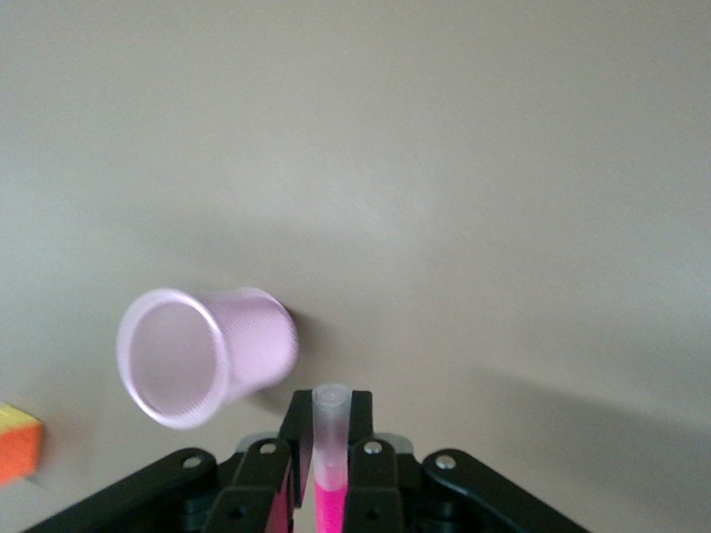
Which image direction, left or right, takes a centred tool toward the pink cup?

left

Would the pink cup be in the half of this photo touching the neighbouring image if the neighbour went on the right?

no

